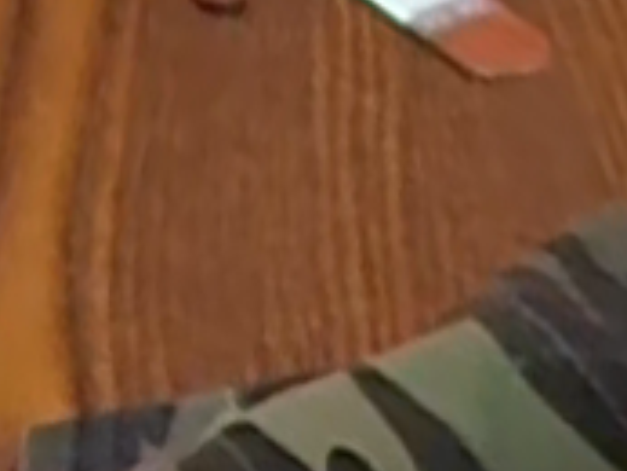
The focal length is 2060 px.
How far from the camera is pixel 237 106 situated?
0.40 m

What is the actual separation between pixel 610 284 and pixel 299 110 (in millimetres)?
135

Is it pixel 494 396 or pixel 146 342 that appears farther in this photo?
pixel 146 342

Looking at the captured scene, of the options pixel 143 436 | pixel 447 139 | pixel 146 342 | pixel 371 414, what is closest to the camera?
pixel 371 414

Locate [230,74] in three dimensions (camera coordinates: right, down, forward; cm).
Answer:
(-1.6, -3.2, 40.6)

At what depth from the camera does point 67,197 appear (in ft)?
1.24

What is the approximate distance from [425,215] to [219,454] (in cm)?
12.8

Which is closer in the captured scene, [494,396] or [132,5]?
[494,396]

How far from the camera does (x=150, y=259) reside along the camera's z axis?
0.36 meters

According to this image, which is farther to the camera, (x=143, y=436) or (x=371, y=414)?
(x=143, y=436)

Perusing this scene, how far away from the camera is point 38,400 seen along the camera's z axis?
1.099 feet

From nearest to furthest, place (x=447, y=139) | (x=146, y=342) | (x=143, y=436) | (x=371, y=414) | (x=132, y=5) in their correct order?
(x=371, y=414) < (x=143, y=436) < (x=146, y=342) < (x=447, y=139) < (x=132, y=5)

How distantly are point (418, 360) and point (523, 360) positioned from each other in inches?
0.51

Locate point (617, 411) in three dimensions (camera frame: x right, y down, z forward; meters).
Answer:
(0.037, 0.021, 0.250)

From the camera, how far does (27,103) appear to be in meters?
0.40

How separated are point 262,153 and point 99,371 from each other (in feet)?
0.21

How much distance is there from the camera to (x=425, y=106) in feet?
1.30

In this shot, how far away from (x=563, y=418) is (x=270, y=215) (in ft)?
0.42

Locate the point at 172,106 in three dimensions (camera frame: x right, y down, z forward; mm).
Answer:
(-27, -25, 397)

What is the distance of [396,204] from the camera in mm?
374

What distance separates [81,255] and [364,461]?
0.422 ft

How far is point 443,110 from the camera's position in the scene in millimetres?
395

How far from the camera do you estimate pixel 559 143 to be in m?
0.39
